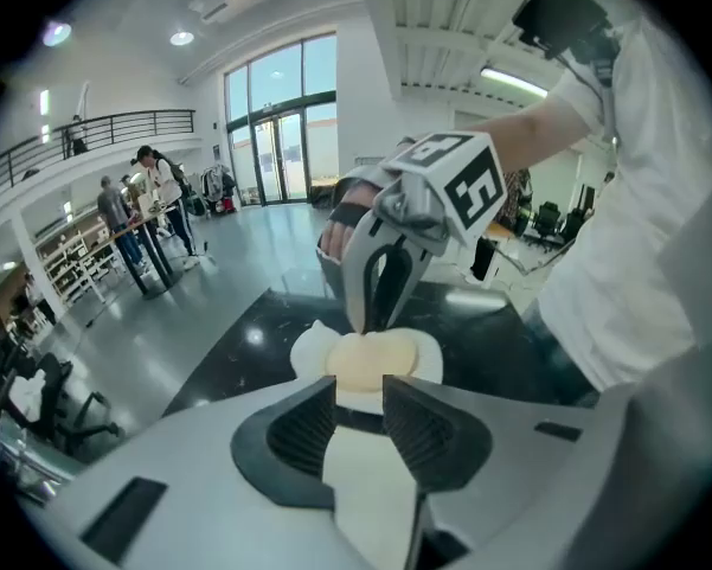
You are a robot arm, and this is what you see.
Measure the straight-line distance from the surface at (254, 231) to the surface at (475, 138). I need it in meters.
3.719 meters
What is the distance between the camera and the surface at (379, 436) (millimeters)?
151 millimeters
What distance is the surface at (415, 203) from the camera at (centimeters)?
11.4 centimeters
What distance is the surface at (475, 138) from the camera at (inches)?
3.7 inches
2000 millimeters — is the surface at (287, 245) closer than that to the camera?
No
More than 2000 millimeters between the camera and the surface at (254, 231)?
Yes
